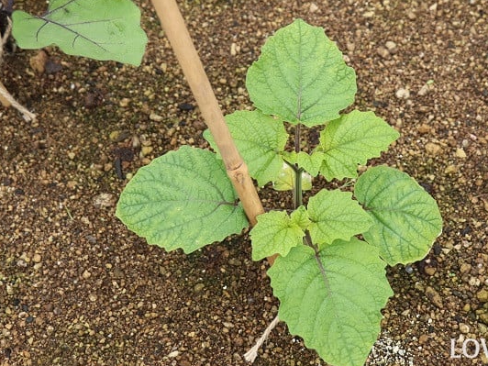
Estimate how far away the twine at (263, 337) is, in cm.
63.8
